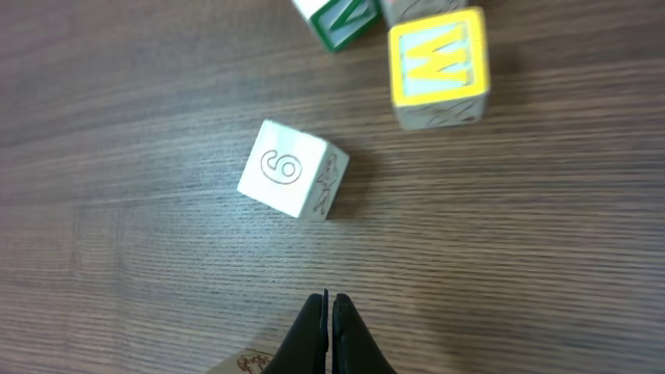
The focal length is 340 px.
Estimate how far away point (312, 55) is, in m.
0.16
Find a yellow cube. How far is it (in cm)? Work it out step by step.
Position in the image: (440, 67)
Edges: (391, 73), (487, 63)
Span in pixels = sqrt((487 - 391)^2 + (73 - 63)^2) = 97 px
Real span ≈ 3.0 cm
Depth = focal length * real span / span in pixels = 340 * 3.0 / 97 = 10.5 cm
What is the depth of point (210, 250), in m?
0.17
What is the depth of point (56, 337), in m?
0.20
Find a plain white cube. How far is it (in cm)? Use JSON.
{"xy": [296, 162], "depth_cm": 12.4}
